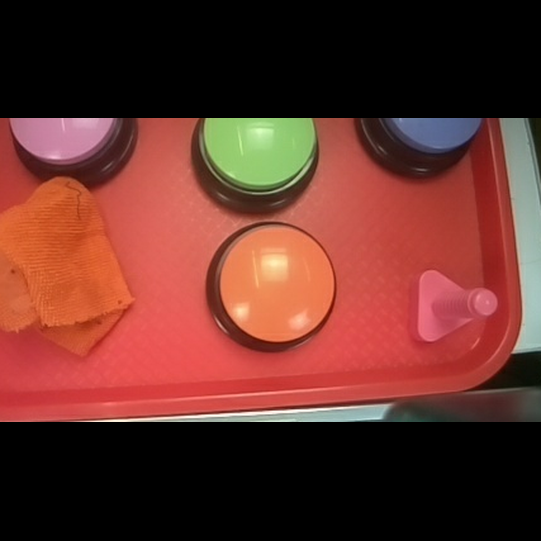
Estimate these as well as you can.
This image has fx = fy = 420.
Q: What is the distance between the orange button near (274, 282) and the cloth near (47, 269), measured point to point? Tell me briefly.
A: Roughly 13.3 cm.
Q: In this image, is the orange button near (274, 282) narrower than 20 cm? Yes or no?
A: yes
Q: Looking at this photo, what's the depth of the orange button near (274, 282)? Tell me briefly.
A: 25.9 cm or so.
